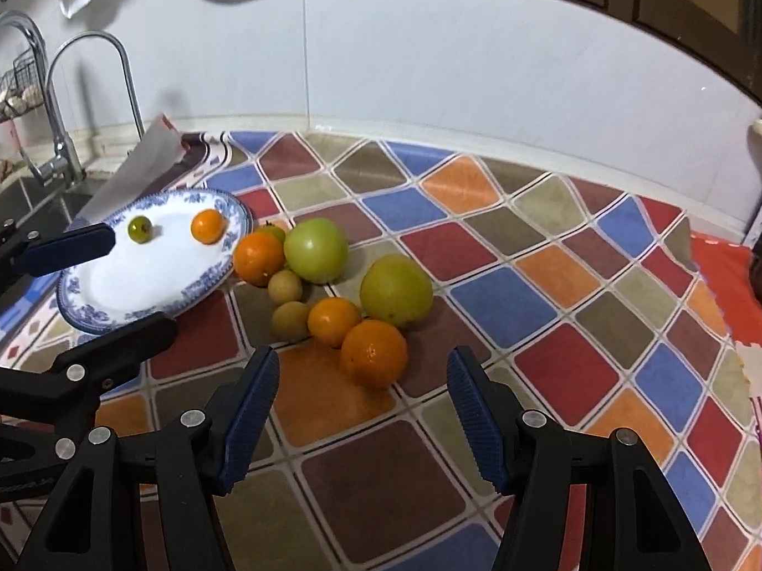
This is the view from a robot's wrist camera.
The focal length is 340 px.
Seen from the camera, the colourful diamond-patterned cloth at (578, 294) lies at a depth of 26.2 cm.
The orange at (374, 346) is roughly 3.9 cm across.
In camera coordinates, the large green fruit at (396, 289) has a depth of 21.4 cm.
